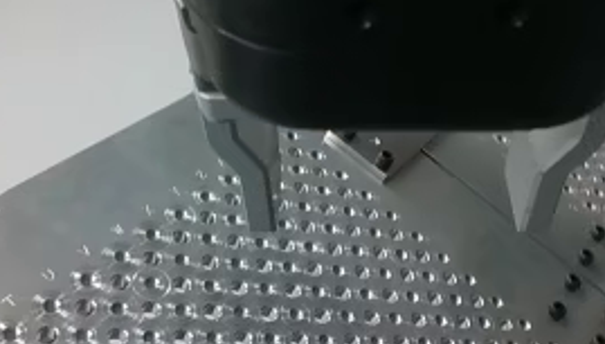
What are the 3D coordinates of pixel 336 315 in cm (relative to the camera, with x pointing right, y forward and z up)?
(1.7, 35.2, -7.4)

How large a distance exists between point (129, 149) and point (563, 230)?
0.288 metres

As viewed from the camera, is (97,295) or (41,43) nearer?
(97,295)

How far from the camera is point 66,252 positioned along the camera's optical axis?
328 mm

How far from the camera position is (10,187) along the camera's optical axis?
348 mm

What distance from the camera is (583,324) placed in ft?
1.328

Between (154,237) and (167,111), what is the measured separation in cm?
9.2

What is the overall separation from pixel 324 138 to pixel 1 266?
204mm

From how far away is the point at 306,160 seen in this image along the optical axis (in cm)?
42.0

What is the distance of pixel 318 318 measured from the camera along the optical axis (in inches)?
13.86

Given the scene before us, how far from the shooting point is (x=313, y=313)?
1.143ft

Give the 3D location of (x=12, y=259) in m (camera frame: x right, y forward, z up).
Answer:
(-0.130, 0.318, -0.040)

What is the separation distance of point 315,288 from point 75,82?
19.2 cm

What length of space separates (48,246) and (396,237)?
0.631 feet

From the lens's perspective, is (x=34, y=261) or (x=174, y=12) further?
(x=174, y=12)

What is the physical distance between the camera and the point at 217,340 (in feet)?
1.064

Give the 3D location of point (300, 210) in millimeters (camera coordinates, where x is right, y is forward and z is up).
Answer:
(-1, 391, -22)

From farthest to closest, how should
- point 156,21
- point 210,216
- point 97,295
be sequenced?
1. point 156,21
2. point 210,216
3. point 97,295

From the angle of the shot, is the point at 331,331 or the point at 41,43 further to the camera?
the point at 41,43

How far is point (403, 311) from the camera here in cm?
36.8

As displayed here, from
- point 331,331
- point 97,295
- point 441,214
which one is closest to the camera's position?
point 97,295

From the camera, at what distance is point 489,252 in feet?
1.377

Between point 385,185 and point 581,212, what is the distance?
6.10 inches
